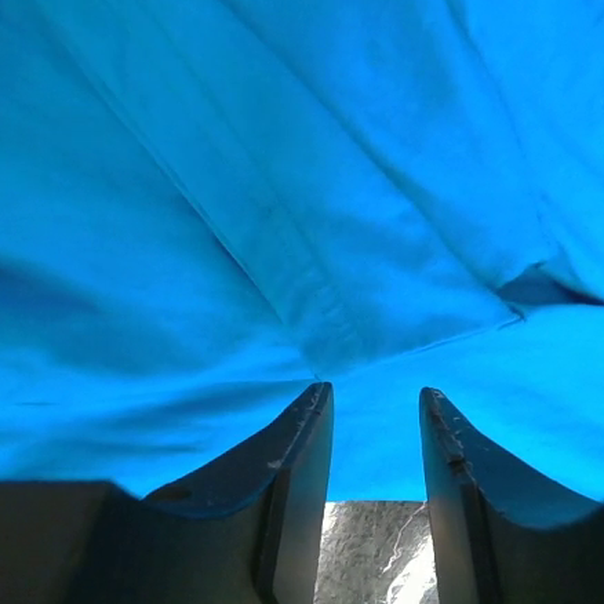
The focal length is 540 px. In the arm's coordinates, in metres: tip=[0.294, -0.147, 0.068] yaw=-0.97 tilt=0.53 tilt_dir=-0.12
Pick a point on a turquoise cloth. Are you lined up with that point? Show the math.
Turquoise cloth: pixel (225, 200)
Spot straight below the gripper: (329, 327)
Offset right in the image ~ -0.030 m
Offset up in the image ~ 0.046 m
Image right, in the arm's axes = (cos(yaw), sin(yaw)) = (cos(-0.97), sin(-0.97)) = (0.565, -0.825)
Image up, in the arm's axes = (-sin(yaw), cos(yaw)) = (0.825, 0.565)
Move = offset right * image right + offset up * image up = -0.030 * (0.565, -0.825) + 0.046 * (0.825, 0.565) = (0.021, 0.051) m
New position = tip + move = (0.294, -0.147) + (0.021, 0.051) = (0.315, -0.096) m
Distance to move = sqrt(0.021**2 + 0.051**2) = 0.055 m
Lined up (within 0.02 m)? 0.055 >= 0.02, so no
